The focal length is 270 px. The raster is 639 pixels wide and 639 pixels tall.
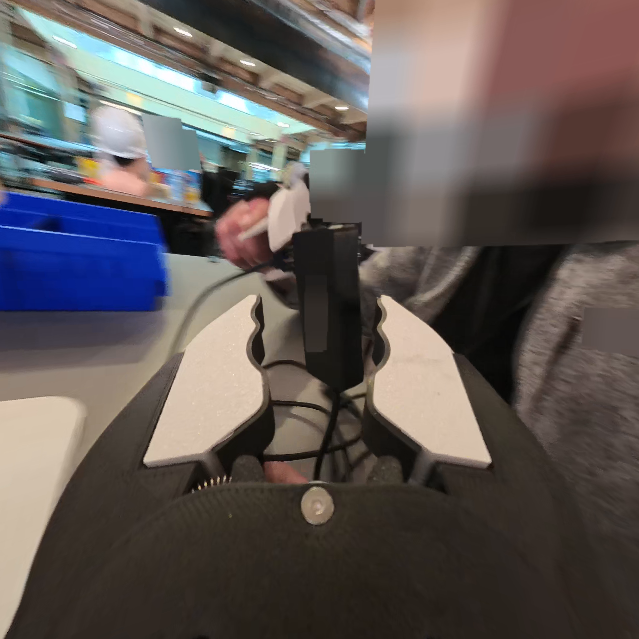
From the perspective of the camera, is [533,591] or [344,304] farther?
[344,304]

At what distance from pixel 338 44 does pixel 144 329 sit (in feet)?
14.197

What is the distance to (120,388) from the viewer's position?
0.834 feet

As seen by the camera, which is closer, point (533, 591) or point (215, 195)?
point (533, 591)

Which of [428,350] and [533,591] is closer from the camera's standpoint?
[533,591]

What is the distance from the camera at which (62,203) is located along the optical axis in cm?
43.5

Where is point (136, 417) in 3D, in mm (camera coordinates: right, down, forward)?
(-47, 25, 69)

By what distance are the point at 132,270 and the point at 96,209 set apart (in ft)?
0.707

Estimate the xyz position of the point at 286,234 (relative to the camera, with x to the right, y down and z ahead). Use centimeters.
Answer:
(-2.2, -5.7, 18.1)

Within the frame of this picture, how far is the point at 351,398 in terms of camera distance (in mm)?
319

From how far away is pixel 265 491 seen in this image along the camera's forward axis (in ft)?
0.167

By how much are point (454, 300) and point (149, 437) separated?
14.65 inches

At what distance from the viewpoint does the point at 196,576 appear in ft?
0.134

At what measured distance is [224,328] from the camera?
101mm

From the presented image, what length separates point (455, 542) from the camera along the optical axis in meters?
0.045

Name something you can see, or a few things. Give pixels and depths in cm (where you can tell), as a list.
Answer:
- hub (328, 311)
- blue bin (79, 256): 31.7 cm

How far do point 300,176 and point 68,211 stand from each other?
0.452 meters

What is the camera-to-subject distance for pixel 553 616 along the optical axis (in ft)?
0.124
